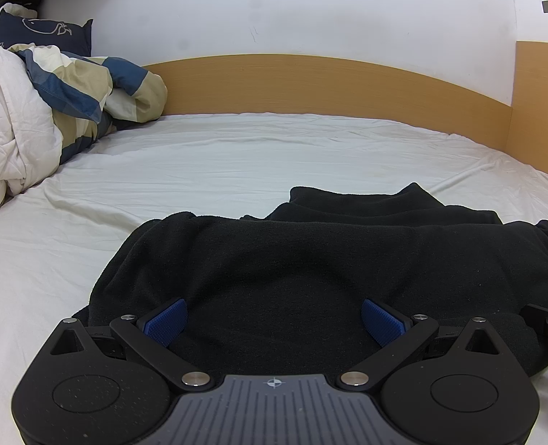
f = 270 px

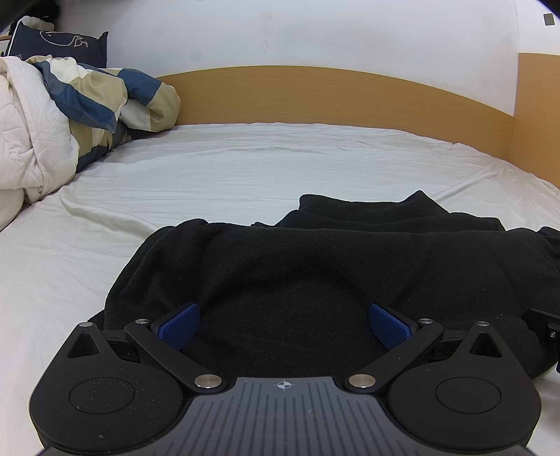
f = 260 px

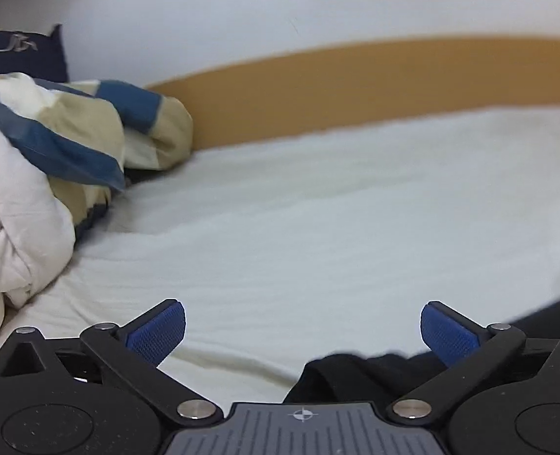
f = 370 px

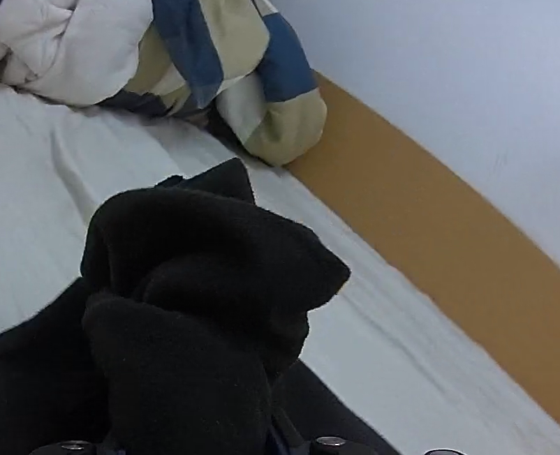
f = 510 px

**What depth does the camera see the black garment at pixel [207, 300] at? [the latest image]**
4.5 in.

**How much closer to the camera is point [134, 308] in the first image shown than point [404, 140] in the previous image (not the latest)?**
23.7 in.

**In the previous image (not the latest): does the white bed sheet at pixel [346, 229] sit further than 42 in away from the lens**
No.

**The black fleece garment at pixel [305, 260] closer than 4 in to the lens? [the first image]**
No.

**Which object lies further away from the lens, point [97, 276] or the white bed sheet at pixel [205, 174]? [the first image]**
The white bed sheet at pixel [205, 174].

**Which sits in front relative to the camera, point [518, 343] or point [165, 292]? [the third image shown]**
Point [518, 343].

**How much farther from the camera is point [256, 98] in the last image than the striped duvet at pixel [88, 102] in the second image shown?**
22.1 in.

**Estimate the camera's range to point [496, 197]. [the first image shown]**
14.7 in.

